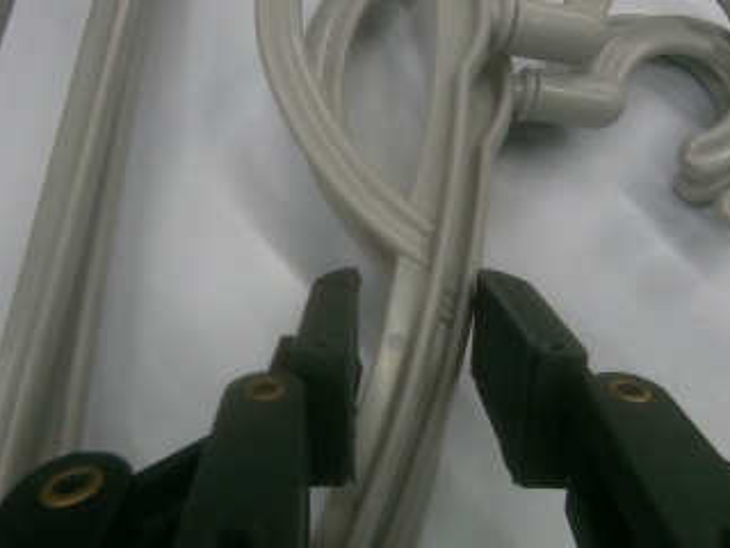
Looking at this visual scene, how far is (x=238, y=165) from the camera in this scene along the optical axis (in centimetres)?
14.2

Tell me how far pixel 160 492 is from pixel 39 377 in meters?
0.056

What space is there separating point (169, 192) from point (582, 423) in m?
0.119

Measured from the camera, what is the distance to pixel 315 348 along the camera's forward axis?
7.2cm

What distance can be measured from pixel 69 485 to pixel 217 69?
130 mm

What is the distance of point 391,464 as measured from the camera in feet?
0.264

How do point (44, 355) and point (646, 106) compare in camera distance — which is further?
point (646, 106)

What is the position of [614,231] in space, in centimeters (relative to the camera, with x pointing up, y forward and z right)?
(1.2, 13.8, 7.0)

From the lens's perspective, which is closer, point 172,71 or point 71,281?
point 71,281

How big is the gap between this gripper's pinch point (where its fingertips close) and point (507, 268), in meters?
0.037

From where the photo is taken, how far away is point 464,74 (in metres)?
0.095

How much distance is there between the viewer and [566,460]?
7.0cm

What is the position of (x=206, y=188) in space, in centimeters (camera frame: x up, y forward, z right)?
(2.4, 14.0, -4.4)

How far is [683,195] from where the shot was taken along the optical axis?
0.140 metres

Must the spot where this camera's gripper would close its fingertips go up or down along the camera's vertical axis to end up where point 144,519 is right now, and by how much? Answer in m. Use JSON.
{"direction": "down", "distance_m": 0.022}

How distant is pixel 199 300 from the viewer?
0.130 m

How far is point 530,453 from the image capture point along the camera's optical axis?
0.240 feet

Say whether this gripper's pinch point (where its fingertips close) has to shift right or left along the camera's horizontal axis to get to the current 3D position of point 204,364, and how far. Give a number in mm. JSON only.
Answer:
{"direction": "left", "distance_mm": 51}

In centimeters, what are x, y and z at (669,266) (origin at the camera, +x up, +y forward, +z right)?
(0.2, 13.5, 8.4)

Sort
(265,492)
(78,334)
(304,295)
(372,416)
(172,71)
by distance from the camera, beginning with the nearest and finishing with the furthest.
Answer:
(265,492) < (372,416) < (78,334) < (304,295) < (172,71)

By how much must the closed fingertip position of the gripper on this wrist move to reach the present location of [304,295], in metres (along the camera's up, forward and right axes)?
(0.001, 0.018, -0.026)

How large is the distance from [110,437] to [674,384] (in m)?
0.138

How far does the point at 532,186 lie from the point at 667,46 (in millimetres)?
57

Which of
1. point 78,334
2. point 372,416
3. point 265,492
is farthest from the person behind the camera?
point 78,334

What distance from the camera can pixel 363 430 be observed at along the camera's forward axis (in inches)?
3.18

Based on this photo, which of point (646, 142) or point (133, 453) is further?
point (646, 142)

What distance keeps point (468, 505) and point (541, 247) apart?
0.069 m
